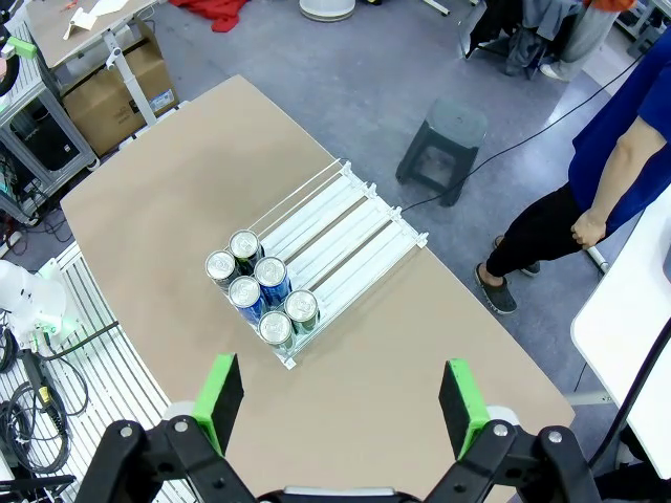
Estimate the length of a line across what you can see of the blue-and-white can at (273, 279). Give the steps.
Physical size: about 4.7 cm
Edge pixels: (260, 286), (287, 274)
Apparent size = sqrt((287 - 260)^2 + (286 - 274)^2) = 30 px
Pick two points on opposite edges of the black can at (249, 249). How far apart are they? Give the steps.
Physical size: about 4.8 cm
Edge pixels: (235, 258), (260, 244)
Apparent size = sqrt((260 - 235)^2 + (258 - 244)^2) = 29 px
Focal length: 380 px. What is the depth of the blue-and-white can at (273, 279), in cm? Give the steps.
Depth = focal length * physical size / apparent size = 380 * 4.7 / 30 = 59.5 cm
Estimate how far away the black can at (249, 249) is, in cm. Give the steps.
Depth = focal length * physical size / apparent size = 380 * 4.8 / 29 = 62.9 cm
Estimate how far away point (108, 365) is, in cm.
78.5
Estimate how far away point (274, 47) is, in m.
2.13
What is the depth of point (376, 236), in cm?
77.4
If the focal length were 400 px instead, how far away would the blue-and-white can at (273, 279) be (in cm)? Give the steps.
Depth = focal length * physical size / apparent size = 400 * 4.7 / 30 = 62.7 cm
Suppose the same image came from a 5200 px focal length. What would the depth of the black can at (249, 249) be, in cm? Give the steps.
Depth = focal length * physical size / apparent size = 5200 * 4.8 / 29 = 860.7 cm
